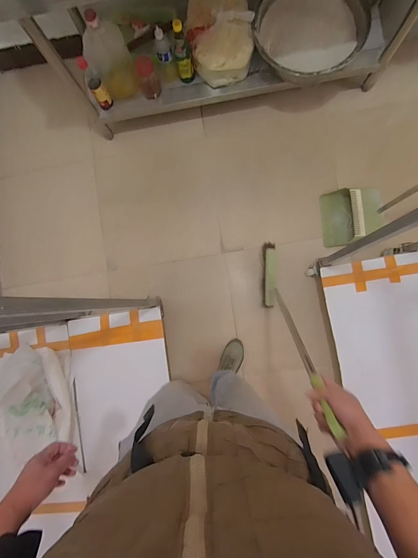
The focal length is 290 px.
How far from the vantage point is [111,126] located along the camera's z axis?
1.502 metres

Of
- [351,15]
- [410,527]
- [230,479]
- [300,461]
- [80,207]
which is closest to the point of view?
[230,479]

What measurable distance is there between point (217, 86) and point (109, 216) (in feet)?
2.705

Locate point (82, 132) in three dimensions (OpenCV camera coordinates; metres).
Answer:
(-0.688, -0.797, 1.579)

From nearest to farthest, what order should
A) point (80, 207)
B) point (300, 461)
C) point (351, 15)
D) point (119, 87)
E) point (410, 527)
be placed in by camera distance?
1. point (410, 527)
2. point (300, 461)
3. point (351, 15)
4. point (119, 87)
5. point (80, 207)

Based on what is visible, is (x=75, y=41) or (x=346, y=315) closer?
(x=346, y=315)

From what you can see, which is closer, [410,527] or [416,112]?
[410,527]

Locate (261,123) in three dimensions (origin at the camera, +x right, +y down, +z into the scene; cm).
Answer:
(26.7, -80.0, 149.4)

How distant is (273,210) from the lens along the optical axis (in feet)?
4.721

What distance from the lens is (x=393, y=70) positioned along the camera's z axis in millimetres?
1485

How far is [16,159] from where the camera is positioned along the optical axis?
5.261 feet

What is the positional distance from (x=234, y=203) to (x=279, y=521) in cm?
139.1

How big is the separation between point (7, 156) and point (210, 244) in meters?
1.224

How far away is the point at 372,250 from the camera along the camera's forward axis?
1.425 metres

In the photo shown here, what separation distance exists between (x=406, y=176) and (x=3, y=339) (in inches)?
83.38

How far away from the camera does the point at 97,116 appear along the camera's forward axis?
1.421m

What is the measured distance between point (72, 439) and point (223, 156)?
1.513m

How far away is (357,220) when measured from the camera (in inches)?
53.08

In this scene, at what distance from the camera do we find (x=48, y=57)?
1053mm

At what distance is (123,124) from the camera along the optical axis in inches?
59.78

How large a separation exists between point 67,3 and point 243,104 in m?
0.891

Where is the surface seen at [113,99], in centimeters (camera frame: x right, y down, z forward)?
(-46.1, -86.3, 139.8)
